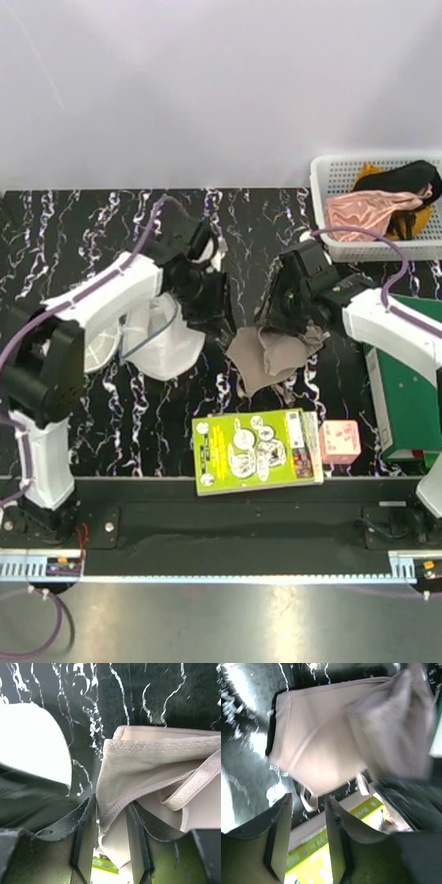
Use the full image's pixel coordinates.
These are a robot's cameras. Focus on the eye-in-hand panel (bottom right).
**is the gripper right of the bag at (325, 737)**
No.

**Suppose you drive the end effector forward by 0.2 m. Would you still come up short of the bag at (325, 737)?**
No.

